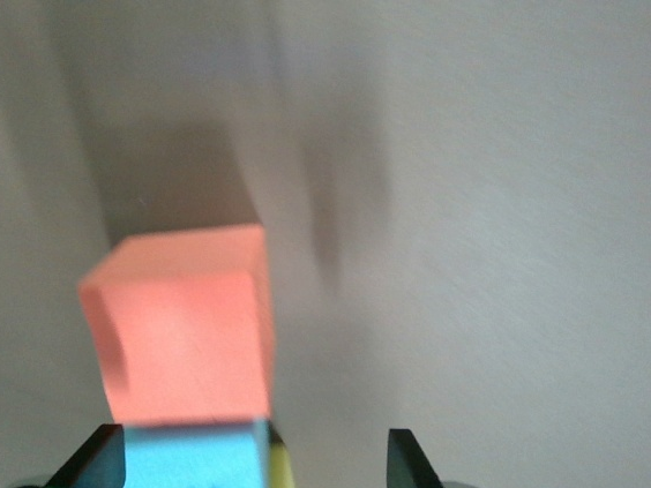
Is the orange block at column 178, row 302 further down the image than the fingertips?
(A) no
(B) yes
A
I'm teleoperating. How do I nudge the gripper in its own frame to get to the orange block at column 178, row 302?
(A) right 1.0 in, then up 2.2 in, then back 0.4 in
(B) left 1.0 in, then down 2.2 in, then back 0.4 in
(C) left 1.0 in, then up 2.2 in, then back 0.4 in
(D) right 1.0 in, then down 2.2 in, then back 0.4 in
C
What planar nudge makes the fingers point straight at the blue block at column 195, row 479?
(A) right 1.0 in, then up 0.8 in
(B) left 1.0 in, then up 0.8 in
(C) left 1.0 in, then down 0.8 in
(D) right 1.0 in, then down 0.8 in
C
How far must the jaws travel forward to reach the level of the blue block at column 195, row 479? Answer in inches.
0.7 in
